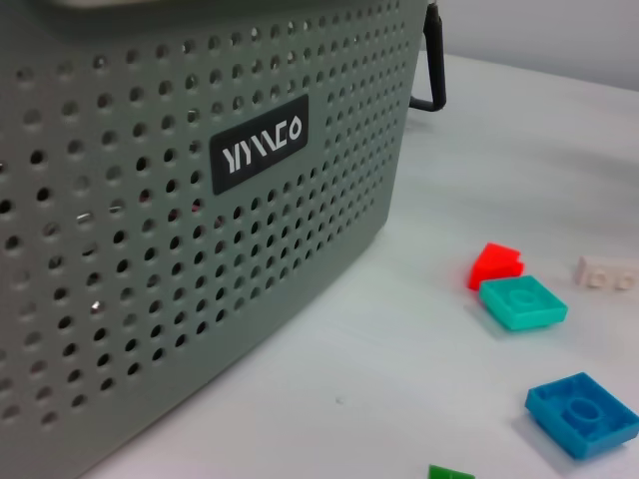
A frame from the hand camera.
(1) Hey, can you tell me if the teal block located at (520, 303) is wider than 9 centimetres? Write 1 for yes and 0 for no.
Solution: 0
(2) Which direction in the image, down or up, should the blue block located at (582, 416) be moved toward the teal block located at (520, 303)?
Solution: Up.
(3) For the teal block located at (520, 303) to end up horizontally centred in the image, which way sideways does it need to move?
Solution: Left.
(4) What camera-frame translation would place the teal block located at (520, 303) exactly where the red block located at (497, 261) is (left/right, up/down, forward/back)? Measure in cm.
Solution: 0.3 centimetres left, then 2.0 centimetres up, then 2.9 centimetres forward.
